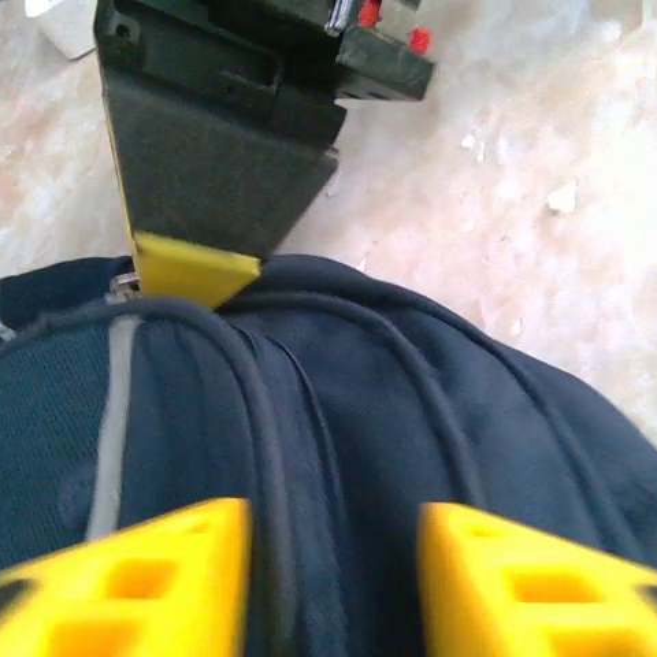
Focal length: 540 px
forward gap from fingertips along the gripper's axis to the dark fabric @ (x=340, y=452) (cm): 3.7
